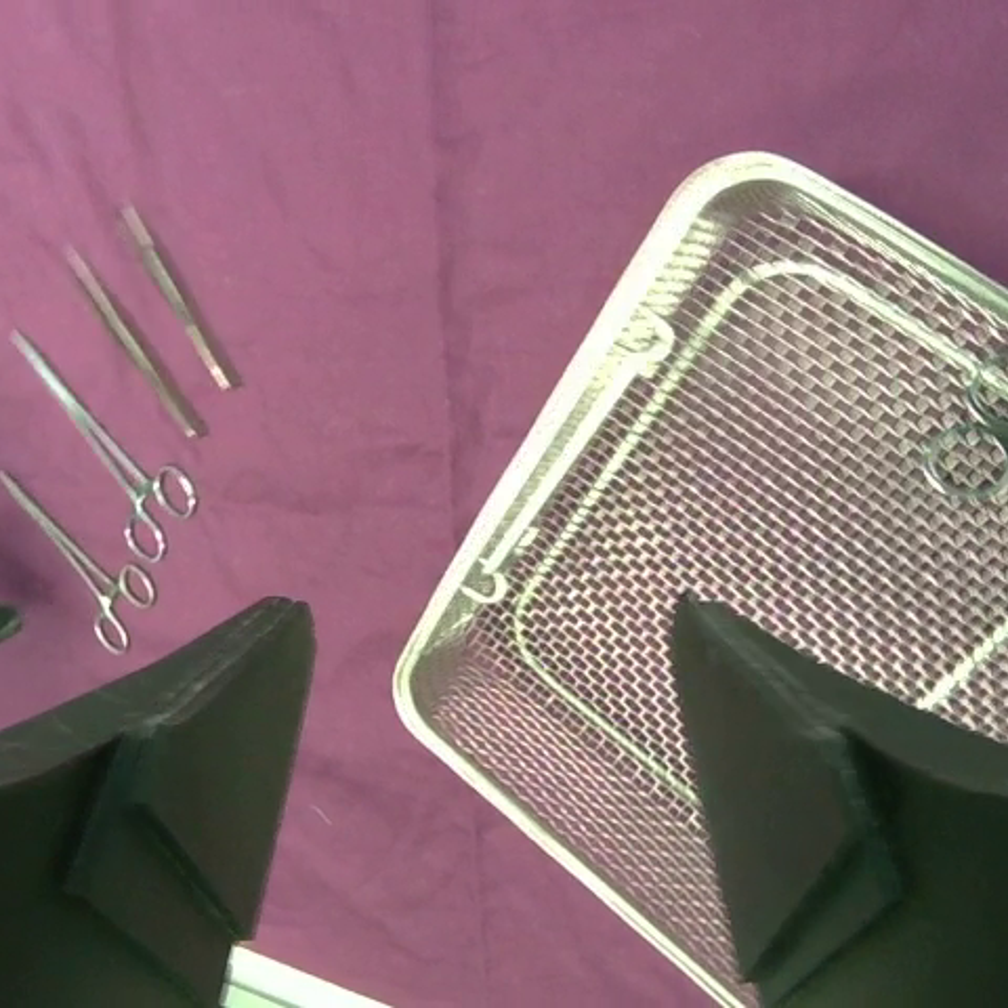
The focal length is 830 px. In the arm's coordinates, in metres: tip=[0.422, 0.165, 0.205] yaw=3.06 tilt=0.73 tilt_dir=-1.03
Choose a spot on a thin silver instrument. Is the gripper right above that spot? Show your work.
Thin silver instrument: pixel (171, 488)
Spot straight below the gripper: (720, 415)
Error right in the picture ≈ -0.297 m
Error up in the picture ≈ -0.069 m
Picture right, in the arm's axes = (cos(yaw), sin(yaw)) = (cos(3.06), sin(3.06)) = (-0.997, 0.082)
Picture up, in the arm's axes = (-sin(yaw), cos(yaw)) = (-0.082, -0.997)
Move = error right * picture right + error up * picture up = -0.297 * (-0.997, 0.082) + (-0.069) * (-0.082, -0.997) = (0.302, 0.044) m
New position = tip + move = (0.422, 0.165) + (0.302, 0.044) = (0.724, 0.209) m
Length of the move = sqrt(0.302^2 + 0.044^2) = 0.305 m
Lined up (within 0.02 m)? 0.305 >= 0.02, so no
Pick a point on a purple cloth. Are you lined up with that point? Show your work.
Purple cloth: pixel (400, 194)
Spot straight below the gripper: (720, 415)
Error right in the picture ≈ -0.144 m
Error up in the picture ≈ 0.084 m
Picture right, in the arm's axes = (cos(yaw), sin(yaw)) = (cos(3.06), sin(3.06)) = (-0.997, 0.082)
Picture up, in the arm's axes = (-sin(yaw), cos(yaw)) = (-0.082, -0.997)
Move = error right * picture right + error up * picture up = -0.144 * (-0.997, 0.082) + 0.084 * (-0.082, -0.997) = (0.137, -0.096) m
New position = tip + move = (0.422, 0.165) + (0.137, -0.096) = (0.559, 0.069) m
Length of the move = sqrt(0.137^2 + (-0.096)^2) = 0.167 m
Lined up (within 0.02 m)? 0.167 >= 0.02, so no
